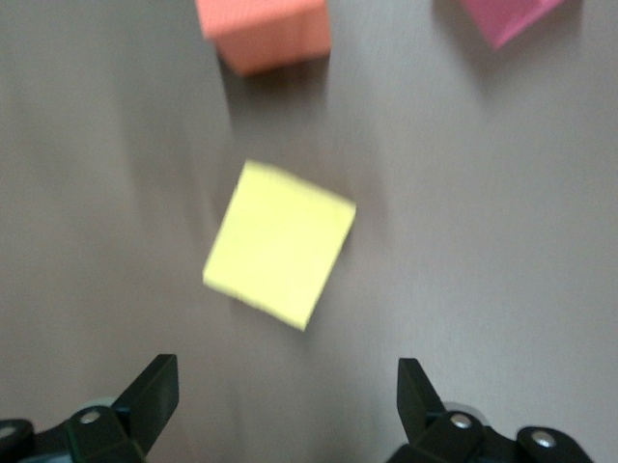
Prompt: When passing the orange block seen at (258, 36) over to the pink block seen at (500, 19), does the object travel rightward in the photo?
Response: yes

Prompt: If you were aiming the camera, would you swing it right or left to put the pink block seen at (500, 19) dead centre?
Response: right

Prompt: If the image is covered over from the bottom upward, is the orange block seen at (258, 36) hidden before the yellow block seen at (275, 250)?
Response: no

